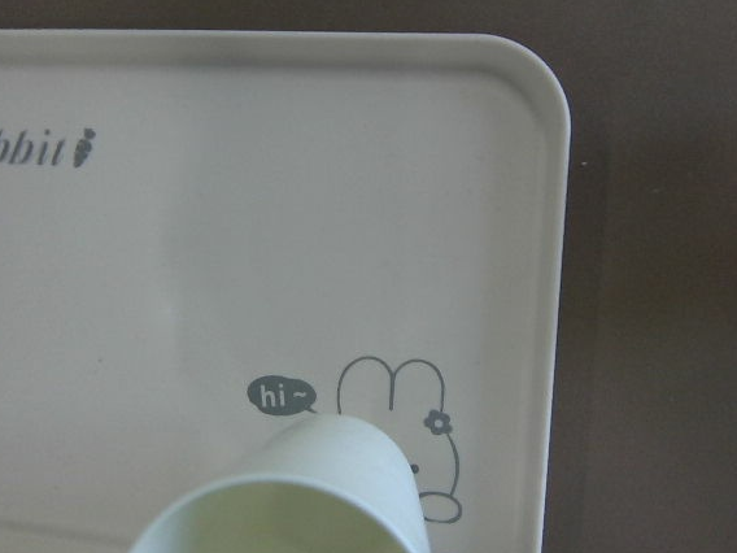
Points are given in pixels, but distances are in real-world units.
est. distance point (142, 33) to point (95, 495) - 194 mm
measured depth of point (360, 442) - 214 mm
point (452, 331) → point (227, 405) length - 96 mm
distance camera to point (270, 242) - 241 mm
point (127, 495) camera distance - 255 mm
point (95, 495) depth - 258 mm
